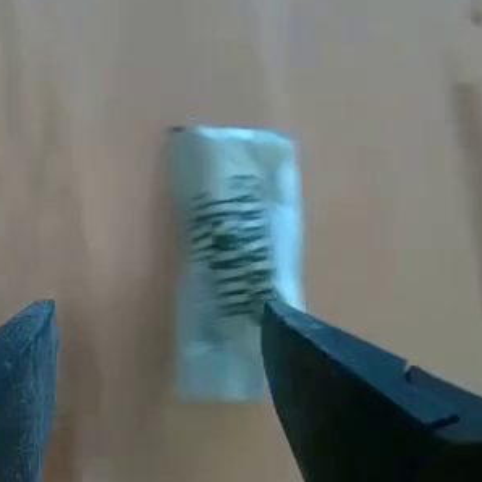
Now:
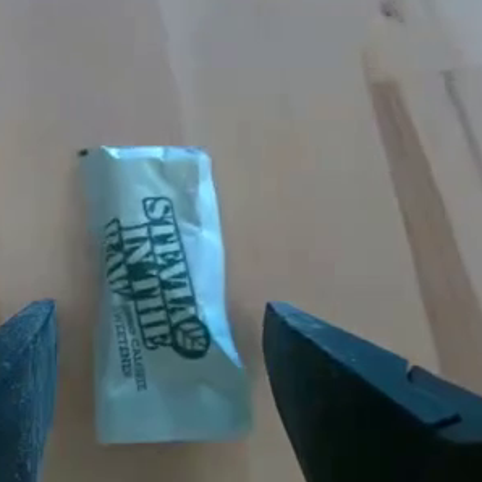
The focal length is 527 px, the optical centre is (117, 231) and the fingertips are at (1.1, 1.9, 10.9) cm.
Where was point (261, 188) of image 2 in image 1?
[341, 175]
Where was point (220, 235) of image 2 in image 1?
[302, 215]
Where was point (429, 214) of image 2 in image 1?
out of view
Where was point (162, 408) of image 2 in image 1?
[235, 370]
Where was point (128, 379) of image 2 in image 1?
[206, 341]
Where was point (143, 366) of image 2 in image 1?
[220, 330]
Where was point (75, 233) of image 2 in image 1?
[163, 202]
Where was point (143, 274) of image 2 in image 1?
[227, 245]
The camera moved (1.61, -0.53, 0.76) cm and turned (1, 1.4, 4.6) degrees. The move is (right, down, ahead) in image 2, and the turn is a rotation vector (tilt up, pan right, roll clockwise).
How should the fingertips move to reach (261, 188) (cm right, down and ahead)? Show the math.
Same point in image 1: (341, 175)
Lens distortion: small
With the camera's turn undone = (341, 175) rotated by (-1, -1.4, -4.6) degrees = (321, 168)
Parallax in x = 321 - 261 = 60 px
Pixels from centre = 321 - 117 = 204 px
Depth = (focal length × move right - pixels from centre × move ahead) / parallax = (527 × 1.61 - 204 × 0.76) / 60 = (848.47 - 155.04) / 60 = 693.43 / 60 = 11.6 cm
Right of the camera = (x - centre x) × depth / focal length = (261 - 117) × 11.6 / 527 = 3.2 cm
Down from the camera = (y - centre y) × depth / focal length = (188 - 231) × 11.6 / 527 = -0.9 cm
Offset = (right, down, depth) - fingertips = (3.2, -0.9, 11.6) - (1.1, 1.9, 10.9) = (2.1, -2.8, 0.7) cm
Would the fingertips close on that exact spot? no
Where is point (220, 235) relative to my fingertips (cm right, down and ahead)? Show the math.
Same point in image 1: (302, 215)
Lens distortion: small
With the camera's turn undone = (302, 215) rotated by (-1, -1.4, -4.6) degrees = (286, 210)
Parallax in x = 286 - 220 = 66 px
Pixels from centre = 286 - 117 = 169 px
Depth = (focal length × move right - pixels from centre × move ahead) / parallax = (527 × 1.61 - 169 × 0.76) / 66 = (848.47 - 128.44) / 66 = 720.03 / 66 = 10.9 cm
Right of the camera = (x - centre x) × depth / focal length = (220 - 117) × 10.9 / 527 = 2.1 cm
Down from the camera = (y - centre y) × depth / focal length = (235 - 231) × 10.9 / 527 = 0.1 cm
Offset = (right, down, depth) - fingertips = (2.1, 0.1, 10.9) - (1.1, 1.9, 10.9) = (1.0, -1.8, 0.0) cm
Would the fingertips close on that exact spot? maybe
